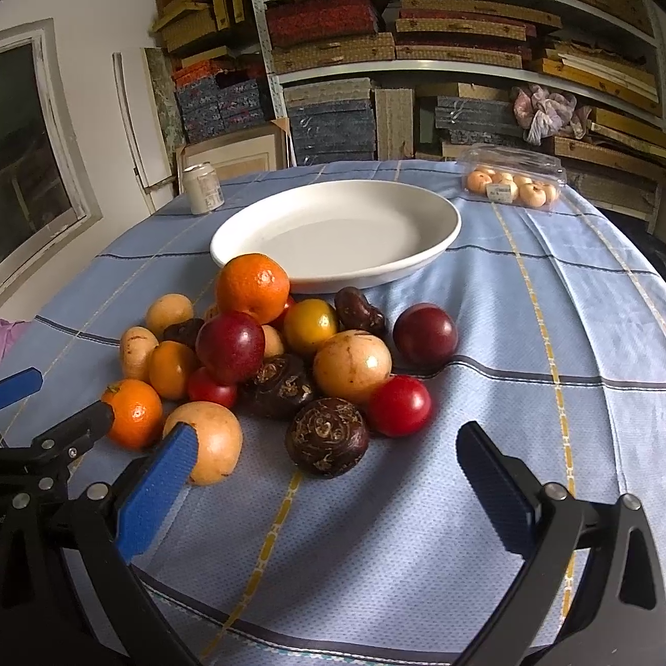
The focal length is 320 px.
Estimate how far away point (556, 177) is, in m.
0.311
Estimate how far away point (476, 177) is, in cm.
40.5
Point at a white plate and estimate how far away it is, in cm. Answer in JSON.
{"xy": [335, 234], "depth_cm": 33.9}
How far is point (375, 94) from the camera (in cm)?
104.1
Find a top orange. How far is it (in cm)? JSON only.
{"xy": [252, 285], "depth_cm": 17.9}
